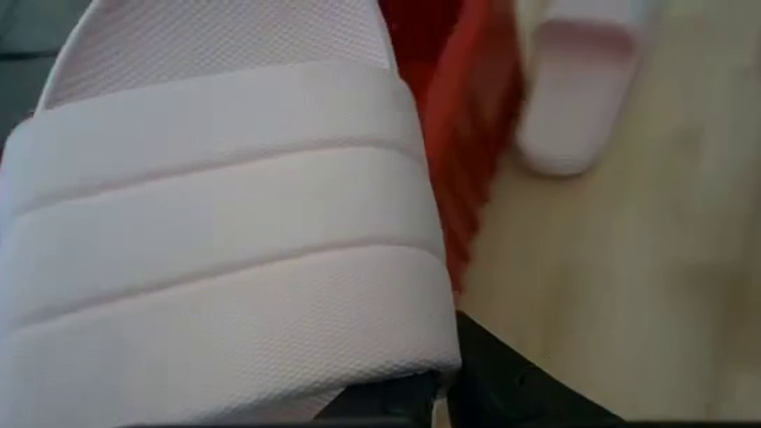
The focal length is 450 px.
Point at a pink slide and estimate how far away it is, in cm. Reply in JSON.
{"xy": [592, 34], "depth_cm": 45.0}
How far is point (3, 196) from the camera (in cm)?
9.0
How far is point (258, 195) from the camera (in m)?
0.087
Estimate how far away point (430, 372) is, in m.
0.076
